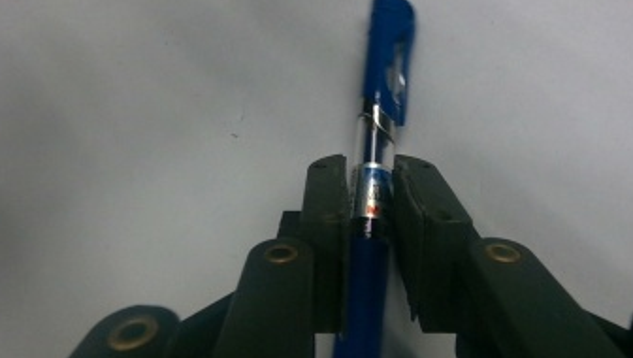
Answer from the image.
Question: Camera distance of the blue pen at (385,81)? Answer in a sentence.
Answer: From where the picture was taken, the blue pen at (385,81) is about 11.6 cm away.

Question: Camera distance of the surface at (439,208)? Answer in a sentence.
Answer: From where the picture was taken, the surface at (439,208) is about 7.3 cm away.

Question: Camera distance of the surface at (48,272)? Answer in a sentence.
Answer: From where the picture was taken, the surface at (48,272) is about 12.6 cm away.

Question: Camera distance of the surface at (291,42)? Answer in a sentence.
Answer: From where the picture was taken, the surface at (291,42) is about 14.7 cm away.

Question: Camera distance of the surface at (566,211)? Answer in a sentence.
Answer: From where the picture was taken, the surface at (566,211) is about 10.7 cm away.

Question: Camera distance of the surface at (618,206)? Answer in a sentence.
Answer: From where the picture was taken, the surface at (618,206) is about 10.5 cm away.

